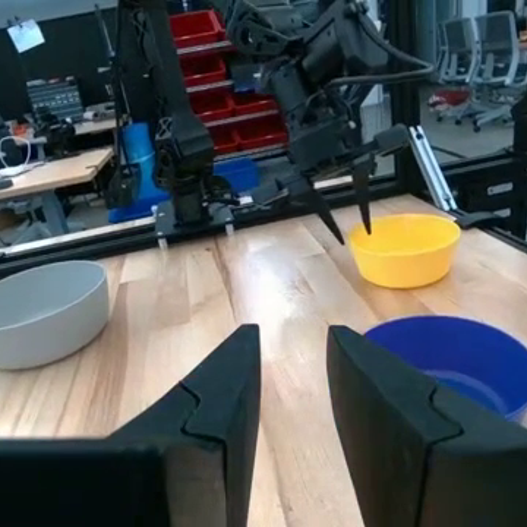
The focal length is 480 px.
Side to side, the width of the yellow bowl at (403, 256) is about 10.3cm.
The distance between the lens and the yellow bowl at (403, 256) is 48.1cm.
